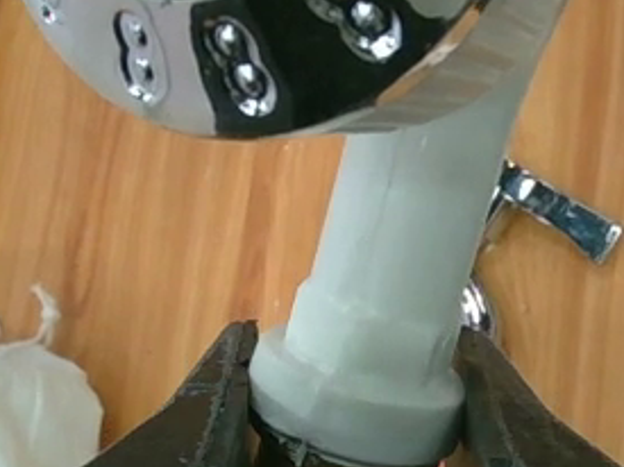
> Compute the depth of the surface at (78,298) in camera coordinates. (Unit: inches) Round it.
18 inches
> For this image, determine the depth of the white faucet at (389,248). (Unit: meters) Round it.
0.11 meters
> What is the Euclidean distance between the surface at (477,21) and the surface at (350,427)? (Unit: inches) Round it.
2 inches
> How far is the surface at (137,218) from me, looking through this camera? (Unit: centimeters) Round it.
46 centimeters
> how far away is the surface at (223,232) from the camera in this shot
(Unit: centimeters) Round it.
43 centimeters
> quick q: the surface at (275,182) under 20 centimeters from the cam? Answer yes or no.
no
